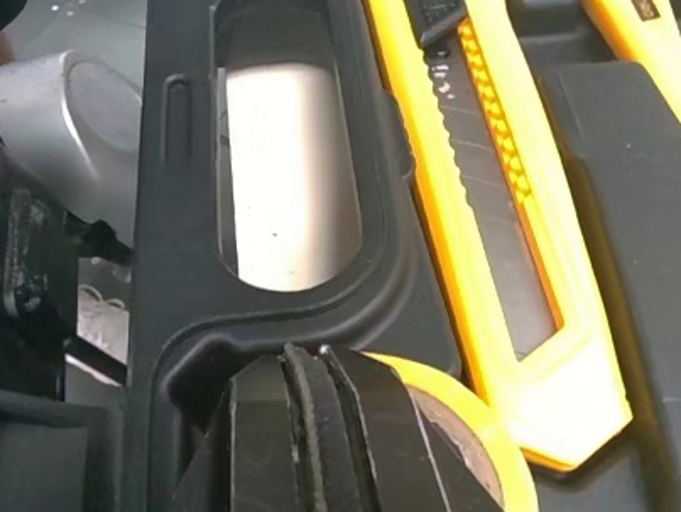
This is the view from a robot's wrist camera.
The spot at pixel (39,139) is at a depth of 304mm.
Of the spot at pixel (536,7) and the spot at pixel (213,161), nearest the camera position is the spot at pixel (213,161).
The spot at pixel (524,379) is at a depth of 112mm.
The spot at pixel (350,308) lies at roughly 111mm from the camera.
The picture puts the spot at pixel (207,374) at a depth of 106mm.
